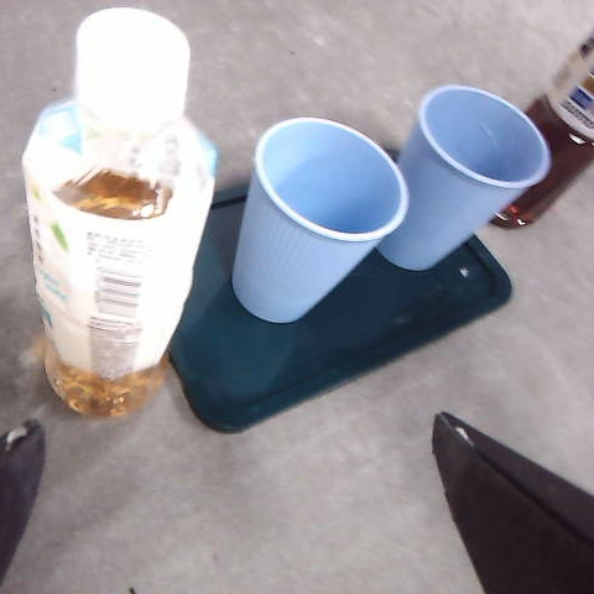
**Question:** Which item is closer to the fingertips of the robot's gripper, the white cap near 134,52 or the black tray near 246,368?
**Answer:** The white cap.

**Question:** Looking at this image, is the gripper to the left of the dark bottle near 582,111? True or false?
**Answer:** True.

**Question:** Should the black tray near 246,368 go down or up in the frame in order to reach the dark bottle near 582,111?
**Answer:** Up.

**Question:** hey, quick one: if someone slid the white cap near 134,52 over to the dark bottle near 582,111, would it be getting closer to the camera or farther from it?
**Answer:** Farther.

